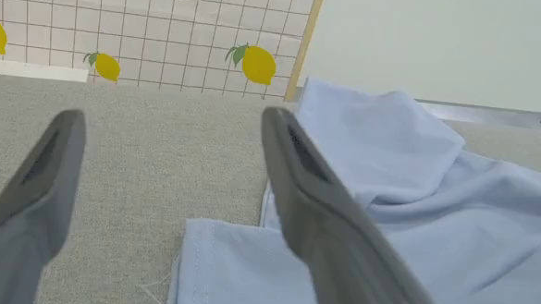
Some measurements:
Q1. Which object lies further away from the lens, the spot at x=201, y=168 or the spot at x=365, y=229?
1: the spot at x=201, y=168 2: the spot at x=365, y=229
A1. 1

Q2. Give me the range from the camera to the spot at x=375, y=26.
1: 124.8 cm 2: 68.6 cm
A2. 1

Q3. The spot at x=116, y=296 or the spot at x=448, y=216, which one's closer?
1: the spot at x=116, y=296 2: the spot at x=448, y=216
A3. 1

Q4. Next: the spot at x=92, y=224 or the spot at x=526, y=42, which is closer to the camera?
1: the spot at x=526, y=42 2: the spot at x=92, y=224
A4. 2

